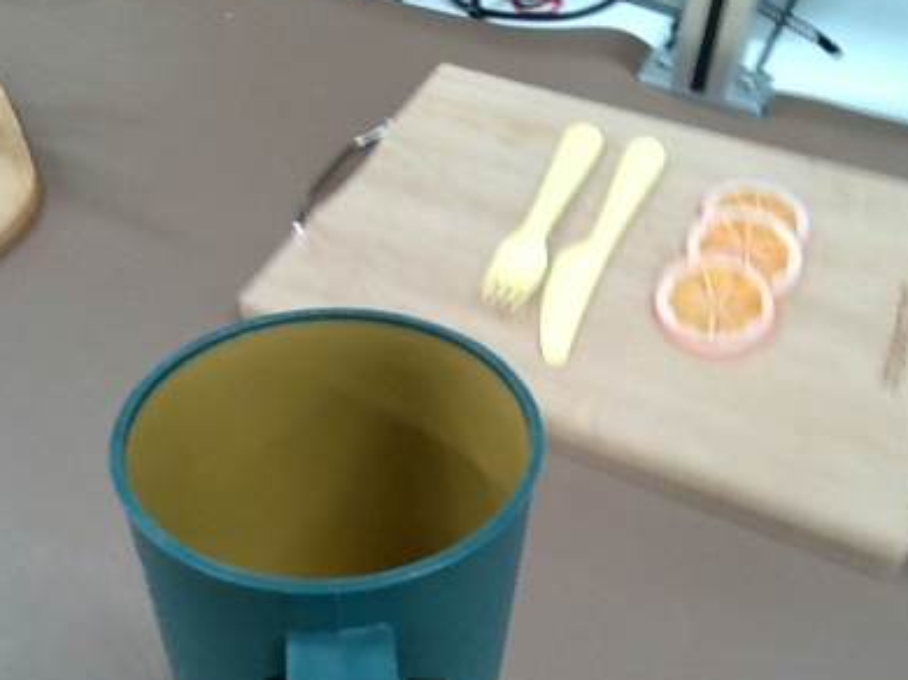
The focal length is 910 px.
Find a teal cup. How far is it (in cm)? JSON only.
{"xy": [327, 469], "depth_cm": 21.8}
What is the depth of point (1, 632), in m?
0.374
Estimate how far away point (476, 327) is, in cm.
44.3
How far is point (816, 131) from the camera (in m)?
0.547
